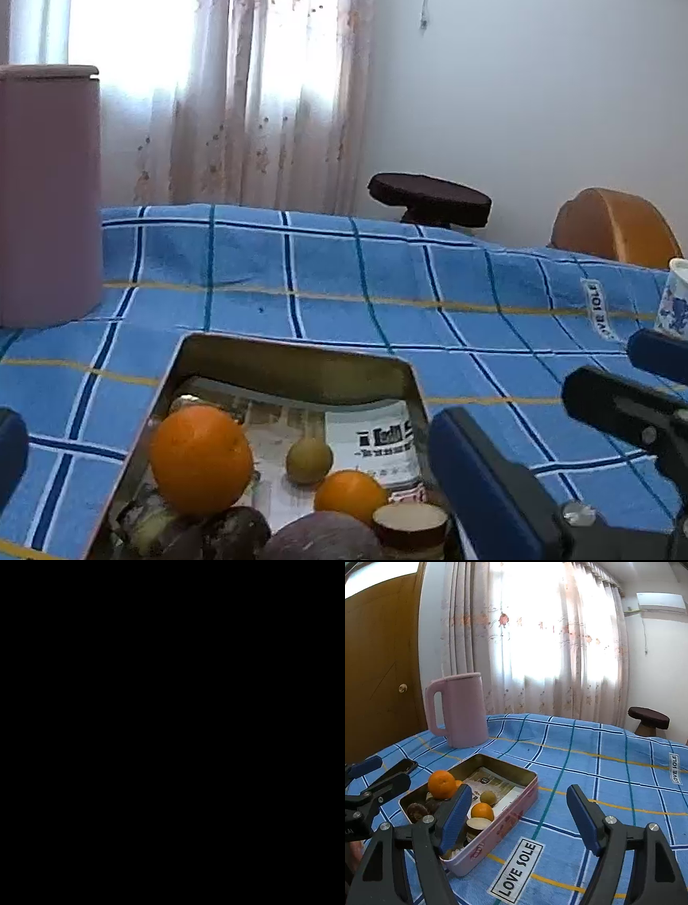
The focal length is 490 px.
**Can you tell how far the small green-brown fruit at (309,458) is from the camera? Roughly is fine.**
I'd estimate 25 cm.

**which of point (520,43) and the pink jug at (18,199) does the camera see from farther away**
Point (520,43), I'd say.

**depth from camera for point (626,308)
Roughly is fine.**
Point (626,308) sits about 57 cm away.

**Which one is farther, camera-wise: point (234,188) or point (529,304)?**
Point (234,188) is further away.

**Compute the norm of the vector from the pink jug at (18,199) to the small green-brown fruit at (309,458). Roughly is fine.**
roughly 28 cm

